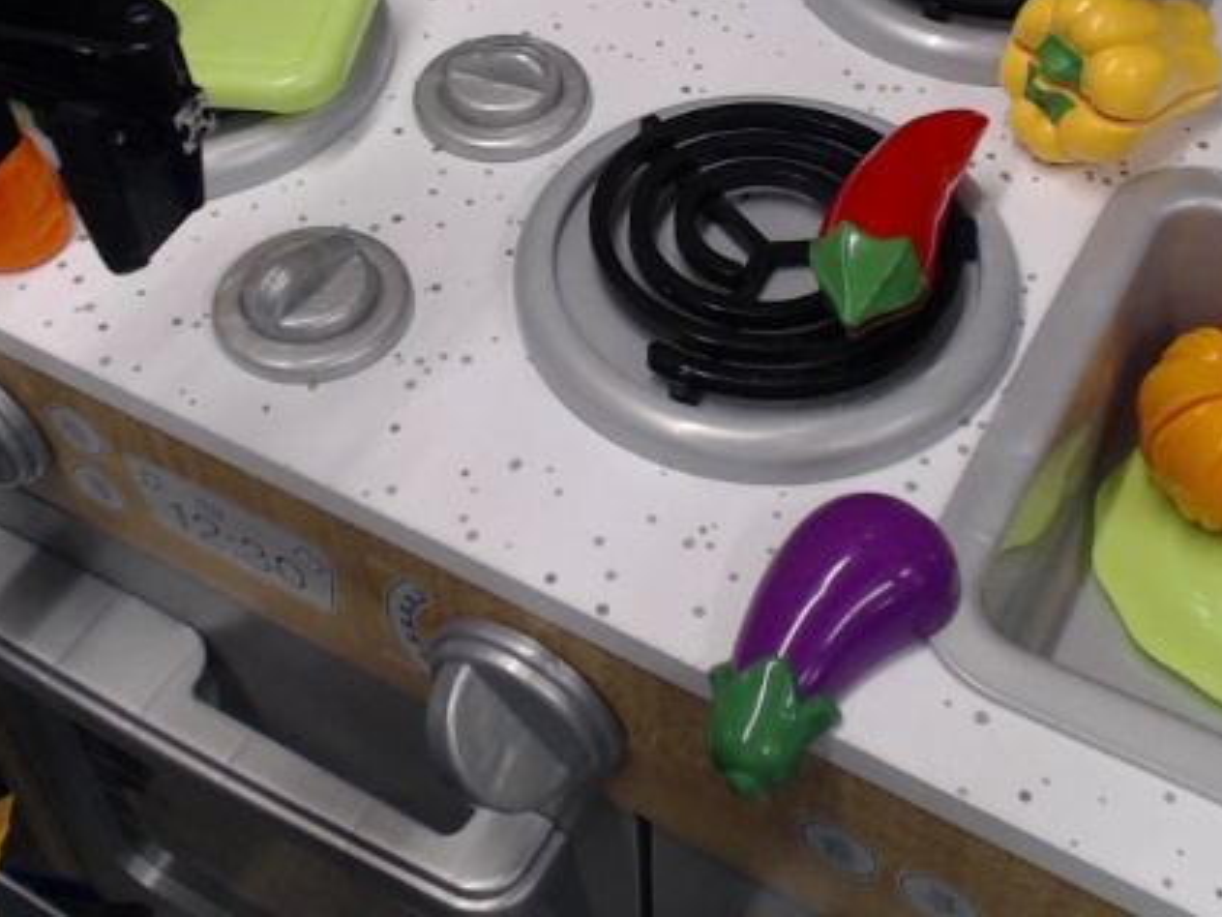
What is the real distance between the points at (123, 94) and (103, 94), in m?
0.004
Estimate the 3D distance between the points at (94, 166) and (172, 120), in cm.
2.0
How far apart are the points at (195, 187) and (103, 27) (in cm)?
5.7
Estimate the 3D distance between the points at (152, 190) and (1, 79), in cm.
3.7
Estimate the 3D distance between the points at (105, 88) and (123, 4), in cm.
1.7
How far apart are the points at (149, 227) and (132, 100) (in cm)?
4.1
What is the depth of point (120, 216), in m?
0.357
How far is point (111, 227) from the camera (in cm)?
36.2
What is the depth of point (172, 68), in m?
0.339
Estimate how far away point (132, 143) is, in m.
0.348
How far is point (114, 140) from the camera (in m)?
0.343
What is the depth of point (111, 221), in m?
0.360
